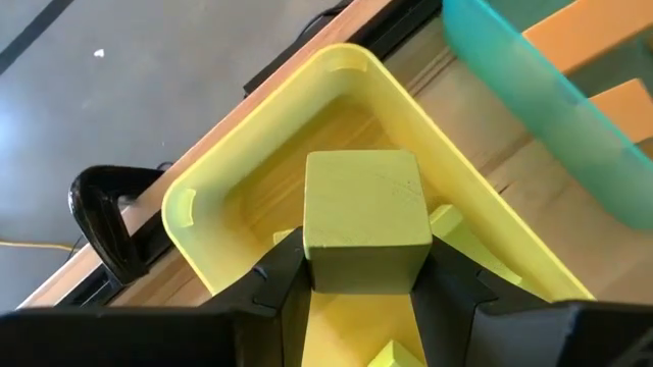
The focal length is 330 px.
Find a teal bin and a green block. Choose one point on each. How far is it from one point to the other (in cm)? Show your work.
Teal bin: at (608, 164), depth ≈ 14.9 cm
Green block: at (365, 214), depth ≈ 8.7 cm
Gap across the image ≈ 11.9 cm
Depth gap = 14.9 − 8.7 = 6.2 cm
Distance = √(gap across the image² + depth gap²) = √(11.9² + 6.2²) = 13.4 cm
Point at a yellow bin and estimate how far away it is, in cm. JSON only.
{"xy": [341, 107], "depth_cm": 20.5}
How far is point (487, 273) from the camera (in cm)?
7.4
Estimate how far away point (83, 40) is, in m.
1.218
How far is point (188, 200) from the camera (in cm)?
17.1
